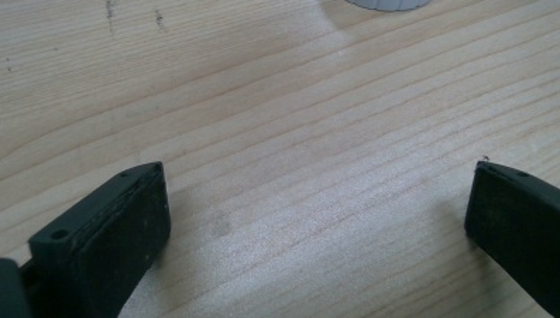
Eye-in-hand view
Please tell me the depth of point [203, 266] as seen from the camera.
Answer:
It's about 92 mm away.
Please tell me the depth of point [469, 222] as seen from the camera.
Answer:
It's about 91 mm away.
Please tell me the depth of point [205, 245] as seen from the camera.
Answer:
It's about 94 mm away.
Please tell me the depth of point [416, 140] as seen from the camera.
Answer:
It's about 109 mm away.
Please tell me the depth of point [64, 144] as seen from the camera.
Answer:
It's about 111 mm away.
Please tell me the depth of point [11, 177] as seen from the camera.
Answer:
It's about 106 mm away.
